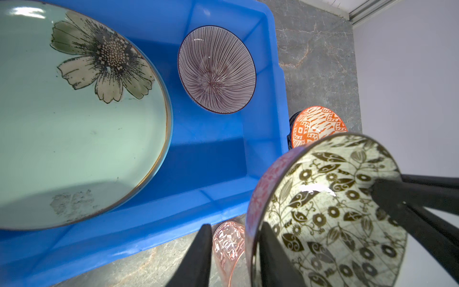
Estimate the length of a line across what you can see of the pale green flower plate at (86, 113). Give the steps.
Real size: about 19.3 cm
Edges: (86, 16), (86, 218)
Size in the image = 218 - 16 = 202 px
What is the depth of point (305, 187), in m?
0.14
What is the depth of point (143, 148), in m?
0.19
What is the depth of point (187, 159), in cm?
25.3
